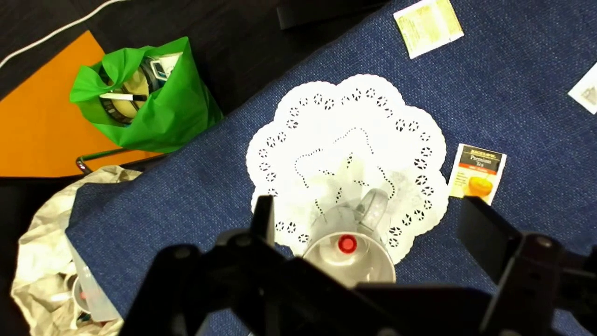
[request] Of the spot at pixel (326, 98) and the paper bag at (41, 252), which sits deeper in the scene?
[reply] The paper bag at (41, 252) lies farther out.
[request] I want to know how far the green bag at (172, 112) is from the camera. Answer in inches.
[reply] I'd estimate 37.3 in.
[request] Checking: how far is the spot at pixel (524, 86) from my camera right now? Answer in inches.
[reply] It's 15.8 in away.
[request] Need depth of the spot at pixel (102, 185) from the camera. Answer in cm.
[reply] It's about 53.0 cm away.
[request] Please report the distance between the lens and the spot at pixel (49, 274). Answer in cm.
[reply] I'd say 61.4 cm.
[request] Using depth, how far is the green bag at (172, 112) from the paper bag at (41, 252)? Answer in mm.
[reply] 476 mm or so.
